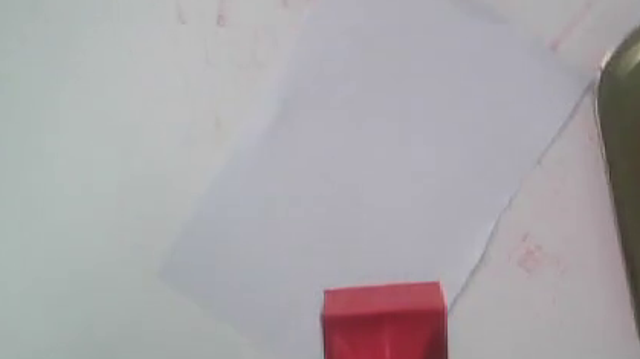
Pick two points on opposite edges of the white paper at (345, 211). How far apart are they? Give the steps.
Real size ≈ 15.2 cm
Endpoints: (265, 342), (476, 2)
Size in pixels = sqrt((476 - 265)^2 + (342 - 2)^2) = 400 px
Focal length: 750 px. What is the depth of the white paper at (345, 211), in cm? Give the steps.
Depth = focal length * real size / size in pixels = 750 * 15.2 / 400 = 28.5 cm
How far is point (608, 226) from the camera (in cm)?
27.6
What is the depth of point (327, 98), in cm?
28.7
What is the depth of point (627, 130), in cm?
26.8
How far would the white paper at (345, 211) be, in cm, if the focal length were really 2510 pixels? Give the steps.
Depth = focal length * real size / size in pixels = 2510 * 15.2 / 400 = 95.4 cm
